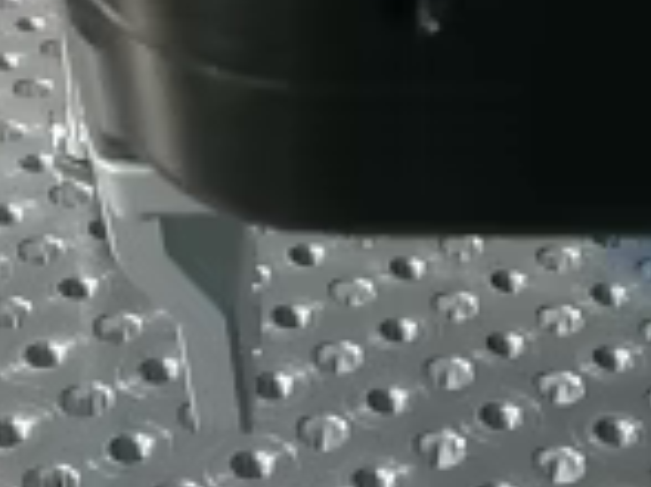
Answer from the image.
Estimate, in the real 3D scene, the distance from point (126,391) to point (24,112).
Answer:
9.6 centimetres
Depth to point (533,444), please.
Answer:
22.4 centimetres
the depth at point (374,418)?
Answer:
22.7 centimetres
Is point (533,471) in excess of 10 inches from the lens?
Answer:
no
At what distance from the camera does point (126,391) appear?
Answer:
23.0 centimetres
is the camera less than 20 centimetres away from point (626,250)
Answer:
no
